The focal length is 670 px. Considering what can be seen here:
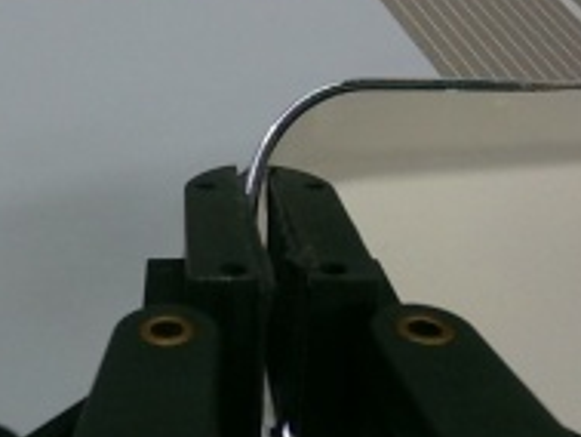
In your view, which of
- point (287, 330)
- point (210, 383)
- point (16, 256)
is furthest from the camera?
point (16, 256)

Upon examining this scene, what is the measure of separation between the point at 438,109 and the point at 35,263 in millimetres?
177

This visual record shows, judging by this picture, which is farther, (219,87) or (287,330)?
(219,87)

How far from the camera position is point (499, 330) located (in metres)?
0.17

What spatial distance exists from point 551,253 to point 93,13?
274 millimetres

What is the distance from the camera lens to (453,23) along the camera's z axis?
0.45 meters

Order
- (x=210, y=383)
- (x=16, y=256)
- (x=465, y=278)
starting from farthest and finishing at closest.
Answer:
(x=16, y=256)
(x=465, y=278)
(x=210, y=383)

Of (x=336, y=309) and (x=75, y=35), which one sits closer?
(x=336, y=309)

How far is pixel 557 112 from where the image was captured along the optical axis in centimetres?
18.8

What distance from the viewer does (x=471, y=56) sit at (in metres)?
0.44

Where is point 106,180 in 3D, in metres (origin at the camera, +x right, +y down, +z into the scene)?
(-0.085, -0.018, 0.299)

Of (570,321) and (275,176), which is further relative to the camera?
(570,321)

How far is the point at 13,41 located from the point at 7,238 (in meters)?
0.12

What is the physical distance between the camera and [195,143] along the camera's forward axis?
328 mm

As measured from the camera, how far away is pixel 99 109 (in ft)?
1.05

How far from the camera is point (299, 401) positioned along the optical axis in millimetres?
82

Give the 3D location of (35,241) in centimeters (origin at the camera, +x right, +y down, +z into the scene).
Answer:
(-10.8, 1.0, 27.1)

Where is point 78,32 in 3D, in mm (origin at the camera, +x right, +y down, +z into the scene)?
(-115, -100, 343)

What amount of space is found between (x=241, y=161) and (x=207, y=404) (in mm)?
274

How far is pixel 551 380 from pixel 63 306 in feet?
0.58

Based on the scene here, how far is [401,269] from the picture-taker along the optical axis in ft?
0.55

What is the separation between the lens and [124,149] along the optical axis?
0.31 m

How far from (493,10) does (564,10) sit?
6.4cm
